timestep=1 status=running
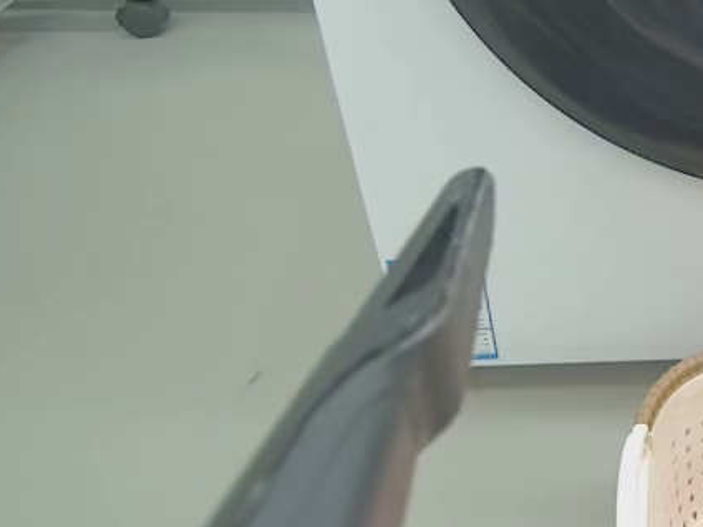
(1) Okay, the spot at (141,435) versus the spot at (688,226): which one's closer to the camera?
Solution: Between the spot at (688,226) and the spot at (141,435), the nearer to the camera turns out to be the spot at (688,226).
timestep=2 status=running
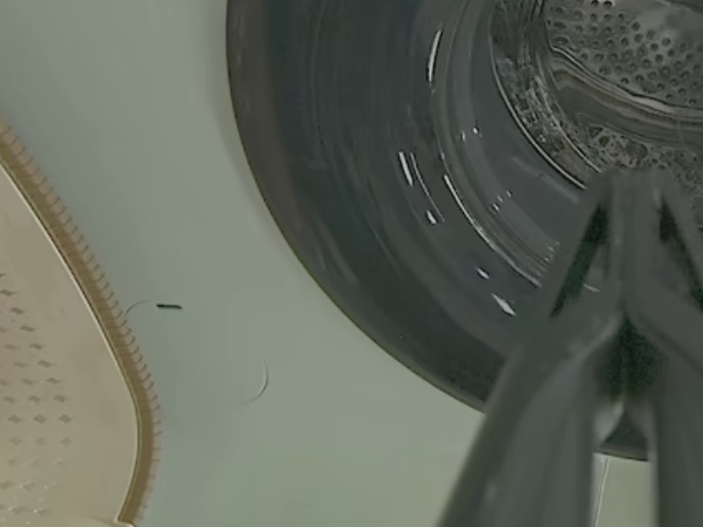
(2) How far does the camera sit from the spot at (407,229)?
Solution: The distance between the lens and the spot at (407,229) is 0.495 m.
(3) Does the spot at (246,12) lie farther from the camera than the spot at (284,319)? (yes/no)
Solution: no
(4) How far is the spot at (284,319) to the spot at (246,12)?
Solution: The vector from the spot at (284,319) to the spot at (246,12) has a length of 0.219 m.
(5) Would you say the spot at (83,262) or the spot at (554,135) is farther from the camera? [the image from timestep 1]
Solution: Between the spot at (83,262) and the spot at (554,135), the greater distance from the camera belongs to the spot at (83,262).
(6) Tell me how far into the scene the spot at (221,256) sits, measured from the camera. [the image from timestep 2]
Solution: The camera is separated from the spot at (221,256) by 0.544 m.
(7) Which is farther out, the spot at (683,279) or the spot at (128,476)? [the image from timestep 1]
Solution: Out of the spot at (683,279) and the spot at (128,476), the one further from the camera is the spot at (128,476).
